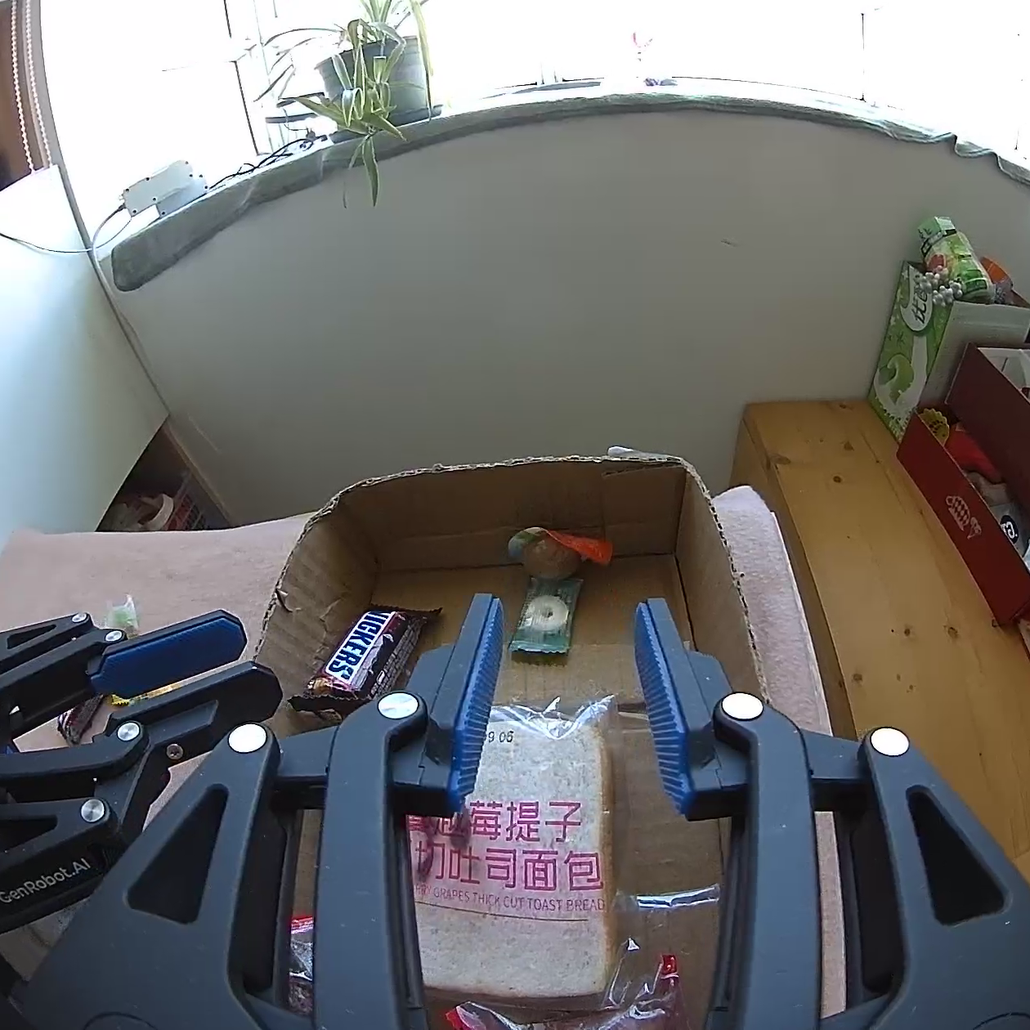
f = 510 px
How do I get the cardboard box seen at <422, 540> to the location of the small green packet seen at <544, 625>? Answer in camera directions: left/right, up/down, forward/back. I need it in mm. right: 62 / down: 34 / back: 28
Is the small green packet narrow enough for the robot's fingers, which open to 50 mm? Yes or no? Yes.
